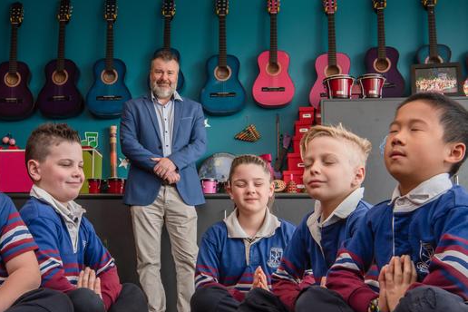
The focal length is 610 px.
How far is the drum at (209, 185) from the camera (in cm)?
383.2
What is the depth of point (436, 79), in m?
4.004
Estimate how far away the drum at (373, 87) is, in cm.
368.4
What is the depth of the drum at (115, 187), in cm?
389.3
